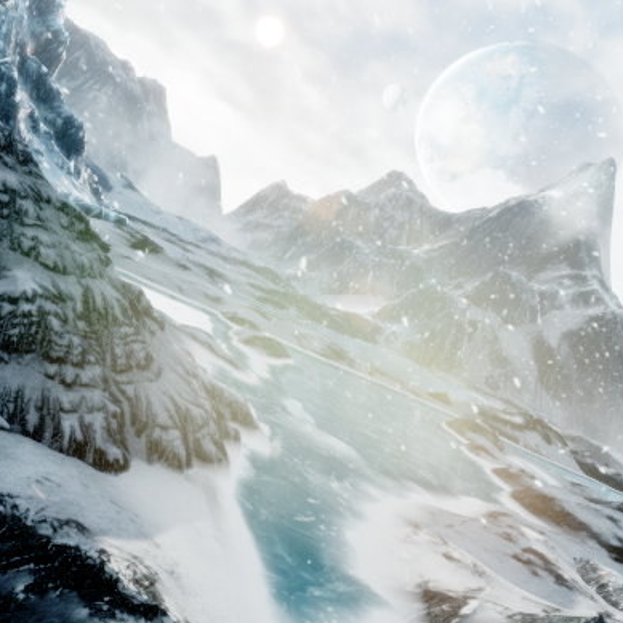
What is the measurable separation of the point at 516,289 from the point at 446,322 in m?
10.5

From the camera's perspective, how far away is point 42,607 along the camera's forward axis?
5.61 feet

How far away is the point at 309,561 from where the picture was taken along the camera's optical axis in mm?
3395

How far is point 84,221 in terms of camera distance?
4.26 metres

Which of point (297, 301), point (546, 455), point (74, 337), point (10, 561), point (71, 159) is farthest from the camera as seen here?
point (297, 301)

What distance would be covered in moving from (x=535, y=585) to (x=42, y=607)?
3262 millimetres

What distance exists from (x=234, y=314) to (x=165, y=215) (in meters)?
59.7

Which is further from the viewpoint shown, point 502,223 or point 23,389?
point 502,223

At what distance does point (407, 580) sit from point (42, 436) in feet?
7.07

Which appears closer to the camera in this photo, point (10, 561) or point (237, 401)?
point (10, 561)

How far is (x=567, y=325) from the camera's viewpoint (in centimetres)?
4135

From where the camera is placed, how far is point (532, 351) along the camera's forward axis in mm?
38908

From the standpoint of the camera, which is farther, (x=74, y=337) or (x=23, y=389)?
(x=74, y=337)

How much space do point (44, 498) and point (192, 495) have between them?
3.26 ft

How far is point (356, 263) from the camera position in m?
49.2

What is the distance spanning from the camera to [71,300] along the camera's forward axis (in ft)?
10.8

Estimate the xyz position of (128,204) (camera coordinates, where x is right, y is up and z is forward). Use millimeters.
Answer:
(-22537, 13839, 64255)

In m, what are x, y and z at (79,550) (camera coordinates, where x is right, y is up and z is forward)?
(-0.77, -0.78, 1.92)

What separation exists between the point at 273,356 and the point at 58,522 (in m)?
6.63

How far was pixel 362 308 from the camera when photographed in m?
43.6

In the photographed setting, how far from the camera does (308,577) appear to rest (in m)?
3.25

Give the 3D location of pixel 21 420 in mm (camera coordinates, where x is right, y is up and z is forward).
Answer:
(-1333, -478, 2565)

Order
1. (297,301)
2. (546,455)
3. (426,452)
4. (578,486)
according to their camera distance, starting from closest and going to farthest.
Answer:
1. (426,452)
2. (578,486)
3. (546,455)
4. (297,301)
